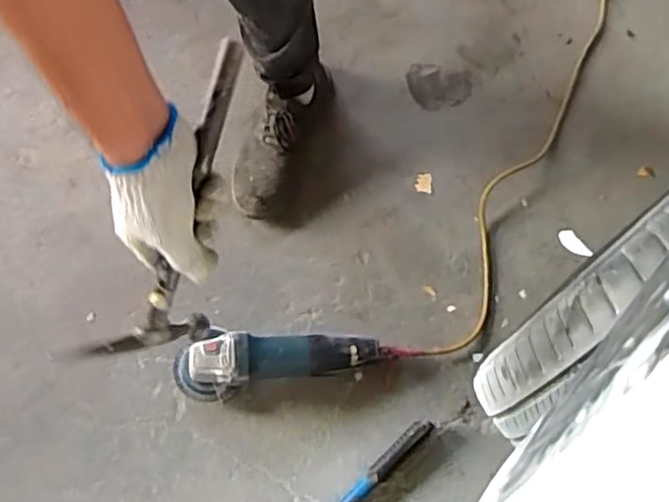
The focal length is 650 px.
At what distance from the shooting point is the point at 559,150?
101.4 cm

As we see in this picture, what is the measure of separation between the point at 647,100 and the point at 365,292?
560 millimetres

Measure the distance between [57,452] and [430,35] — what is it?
854 mm

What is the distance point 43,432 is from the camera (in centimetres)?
93.7

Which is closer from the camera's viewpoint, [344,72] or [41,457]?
[41,457]

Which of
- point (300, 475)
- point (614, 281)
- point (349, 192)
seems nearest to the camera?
point (614, 281)

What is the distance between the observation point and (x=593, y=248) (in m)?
0.957

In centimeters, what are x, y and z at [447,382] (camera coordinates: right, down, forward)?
(16.1, 18.8, 92.1)

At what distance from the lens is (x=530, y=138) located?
1020 mm

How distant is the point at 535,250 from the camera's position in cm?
96.5

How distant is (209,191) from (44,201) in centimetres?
65.0

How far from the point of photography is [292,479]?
2.935 feet

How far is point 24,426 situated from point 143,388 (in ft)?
0.576

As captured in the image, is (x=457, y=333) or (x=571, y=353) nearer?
(x=571, y=353)

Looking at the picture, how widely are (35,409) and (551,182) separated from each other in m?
0.831

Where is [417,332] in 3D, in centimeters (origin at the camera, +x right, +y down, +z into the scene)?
(12.2, 11.8, 94.4)

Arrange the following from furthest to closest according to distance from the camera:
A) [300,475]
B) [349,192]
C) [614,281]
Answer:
[349,192], [300,475], [614,281]

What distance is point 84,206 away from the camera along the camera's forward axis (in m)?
1.012

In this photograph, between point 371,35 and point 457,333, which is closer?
point 457,333

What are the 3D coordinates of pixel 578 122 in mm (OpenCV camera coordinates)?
(394, -207, 1031)

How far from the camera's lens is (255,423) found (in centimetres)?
91.1

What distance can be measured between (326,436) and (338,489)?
0.235ft

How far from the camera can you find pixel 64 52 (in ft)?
1.252
